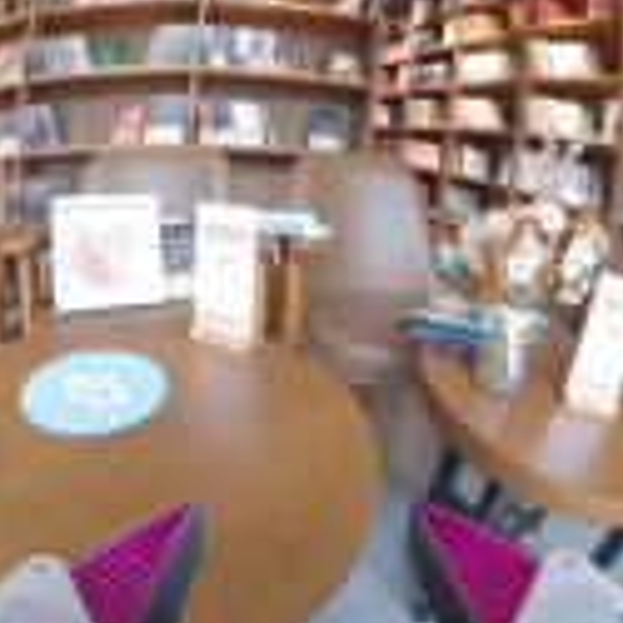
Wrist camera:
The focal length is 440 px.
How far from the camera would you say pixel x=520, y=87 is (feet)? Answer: 7.1
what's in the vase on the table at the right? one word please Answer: flowers
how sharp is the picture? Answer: quite blurry and low-res
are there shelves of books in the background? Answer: yes, bookshelves line the walls behind the furniture.
